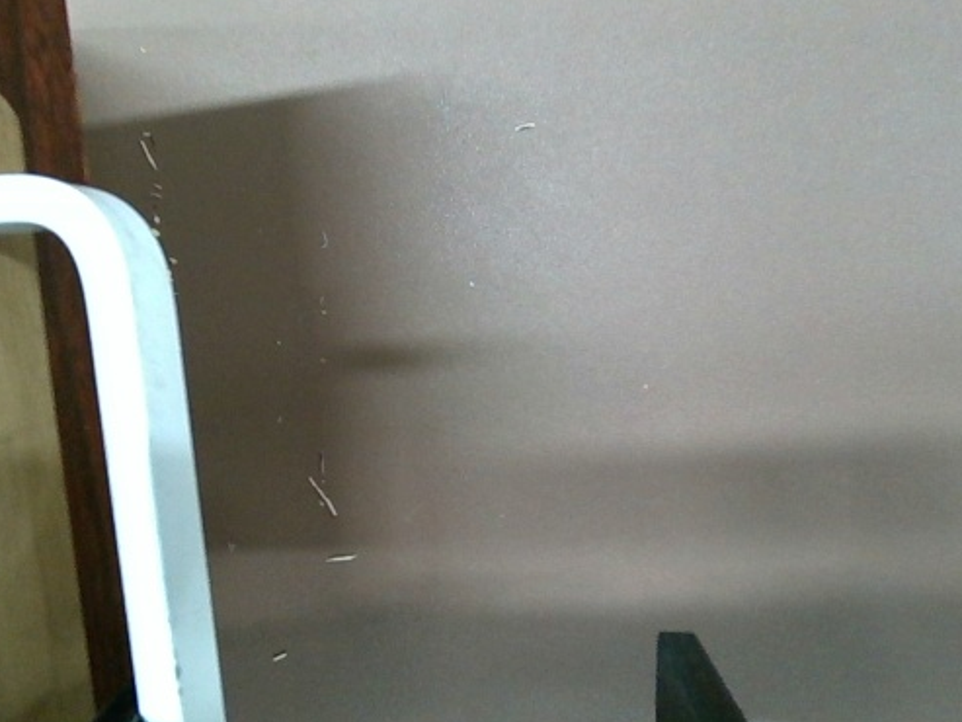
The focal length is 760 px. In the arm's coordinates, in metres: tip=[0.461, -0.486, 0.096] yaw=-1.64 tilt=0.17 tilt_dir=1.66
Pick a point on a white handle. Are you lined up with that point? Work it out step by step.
White handle: at (147, 475)
Going straight down, the gripper lands at: (502, 505)
Error right in the picture: about -0.030 m
Error up in the picture: about 0.053 m
Picture right, in the arm's axes = (cos(yaw), sin(yaw)) = (cos(-1.64), sin(-1.64)) = (-0.069, -0.998)
Picture up, in the arm's axes = (-sin(yaw), cos(yaw)) = (0.998, -0.069)
Move = error right * picture right + error up * picture up = -0.030 * (-0.069, -0.998) + 0.053 * (0.998, -0.069) = (0.055, 0.026) m
Target = tip + move = (0.461, -0.486) + (0.055, 0.026) = (0.516, -0.460) m
Distance to move = sqrt(0.055^2 + 0.026^2) = 0.061 m
Lined up (within 0.02 m)? 0.061 >= 0.02, so no
